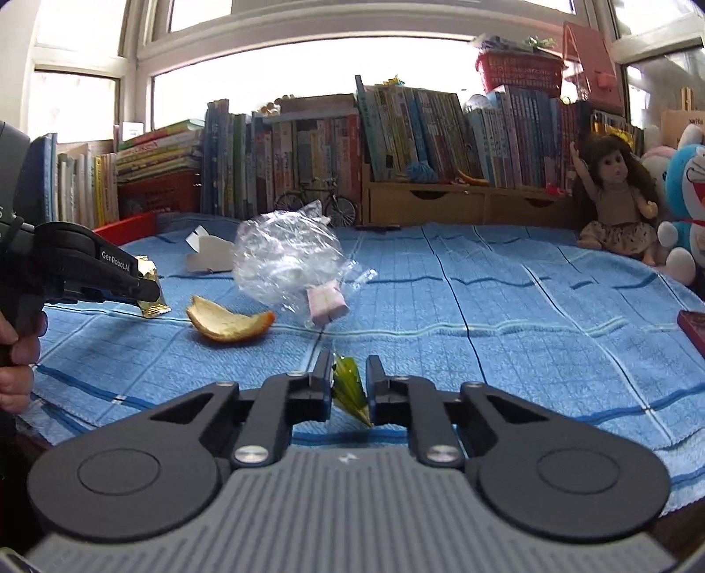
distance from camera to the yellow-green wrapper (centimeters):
12
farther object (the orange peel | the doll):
doll
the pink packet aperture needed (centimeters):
3
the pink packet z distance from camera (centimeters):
24
